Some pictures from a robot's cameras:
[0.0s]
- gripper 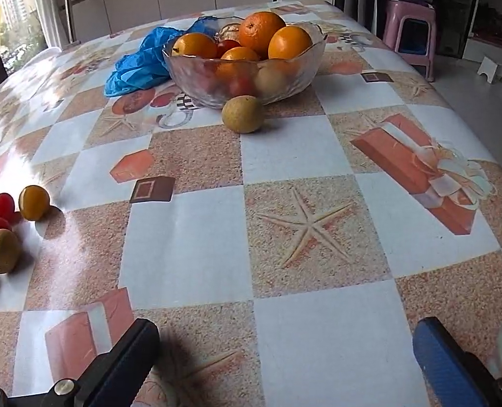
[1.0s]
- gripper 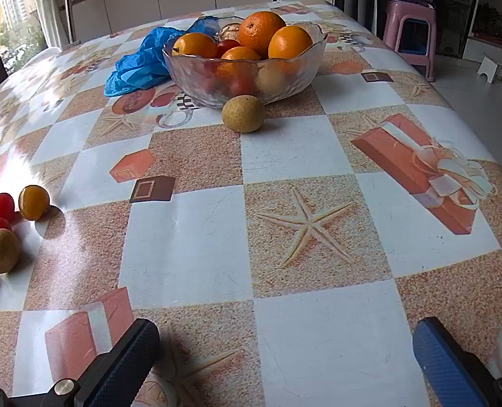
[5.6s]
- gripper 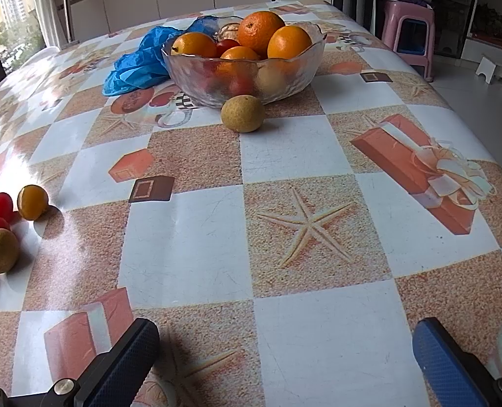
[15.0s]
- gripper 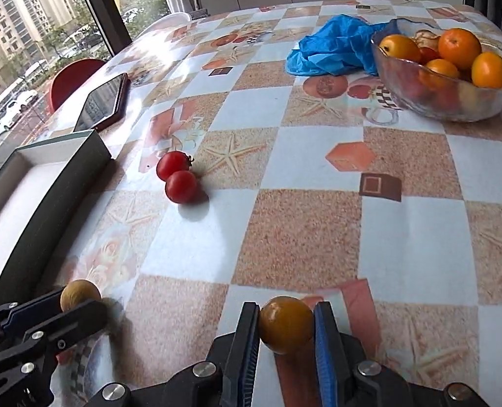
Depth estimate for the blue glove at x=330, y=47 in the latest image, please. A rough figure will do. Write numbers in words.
two hundred fifty-seven millimetres
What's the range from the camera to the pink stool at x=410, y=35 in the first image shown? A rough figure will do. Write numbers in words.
one thousand two hundred eighty-seven millimetres
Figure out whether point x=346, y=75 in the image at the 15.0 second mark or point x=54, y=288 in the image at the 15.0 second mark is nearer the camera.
point x=54, y=288 in the image at the 15.0 second mark
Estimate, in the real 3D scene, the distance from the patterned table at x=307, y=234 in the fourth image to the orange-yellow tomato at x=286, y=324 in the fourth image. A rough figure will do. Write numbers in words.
sixty-six millimetres
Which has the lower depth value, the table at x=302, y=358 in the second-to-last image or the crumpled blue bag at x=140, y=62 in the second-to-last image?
the table
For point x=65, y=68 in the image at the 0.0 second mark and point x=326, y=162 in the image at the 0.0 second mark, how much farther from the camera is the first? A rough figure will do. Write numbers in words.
two hundred thirty-three millimetres
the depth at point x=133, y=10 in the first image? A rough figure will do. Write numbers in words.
one thousand two hundred fifty-one millimetres
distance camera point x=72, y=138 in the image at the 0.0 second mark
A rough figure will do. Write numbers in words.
two hundred twenty-seven millimetres
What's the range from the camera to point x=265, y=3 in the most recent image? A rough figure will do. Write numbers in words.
one thousand three hundred sixty-three millimetres
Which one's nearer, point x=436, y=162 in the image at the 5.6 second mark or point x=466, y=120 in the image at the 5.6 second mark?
point x=436, y=162 in the image at the 5.6 second mark
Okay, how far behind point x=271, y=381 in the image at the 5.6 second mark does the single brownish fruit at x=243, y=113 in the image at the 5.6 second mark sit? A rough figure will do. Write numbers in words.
eighty-seven millimetres
